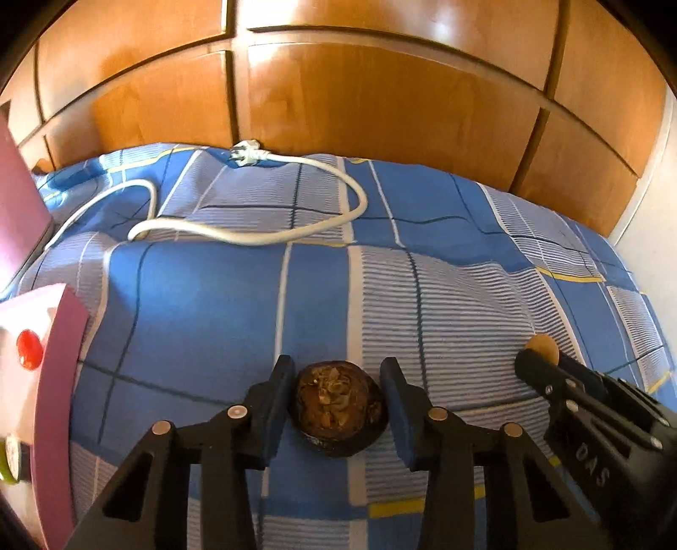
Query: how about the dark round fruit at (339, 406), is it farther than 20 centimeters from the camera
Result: no
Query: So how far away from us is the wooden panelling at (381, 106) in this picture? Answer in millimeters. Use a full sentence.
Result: The distance between the lens and the wooden panelling at (381, 106) is 231 millimeters.
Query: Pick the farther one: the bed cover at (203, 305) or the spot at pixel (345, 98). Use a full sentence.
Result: As for the bed cover at (203, 305) and the spot at pixel (345, 98), the farther away is the spot at pixel (345, 98).
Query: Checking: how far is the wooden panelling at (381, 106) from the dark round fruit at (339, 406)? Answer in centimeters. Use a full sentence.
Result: The Euclidean distance from the wooden panelling at (381, 106) to the dark round fruit at (339, 406) measures 29 centimeters.
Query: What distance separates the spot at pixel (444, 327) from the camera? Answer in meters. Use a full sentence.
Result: The camera is separated from the spot at pixel (444, 327) by 0.14 meters.
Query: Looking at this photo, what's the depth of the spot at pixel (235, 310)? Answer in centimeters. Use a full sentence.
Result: In camera coordinates, the spot at pixel (235, 310) has a depth of 13 centimeters.
